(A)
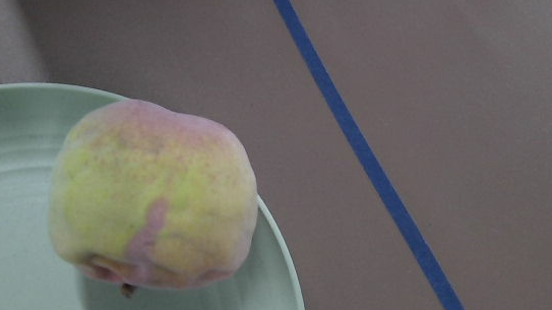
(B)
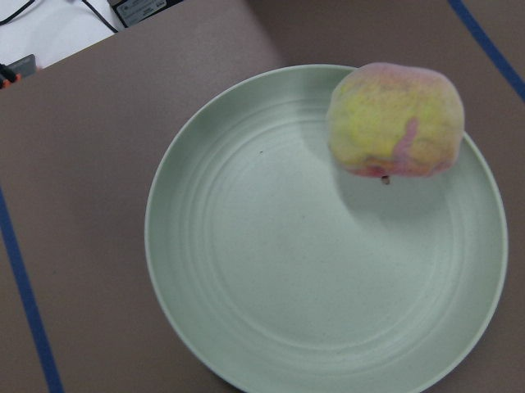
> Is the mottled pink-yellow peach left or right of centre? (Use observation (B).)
right
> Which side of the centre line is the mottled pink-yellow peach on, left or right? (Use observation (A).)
left
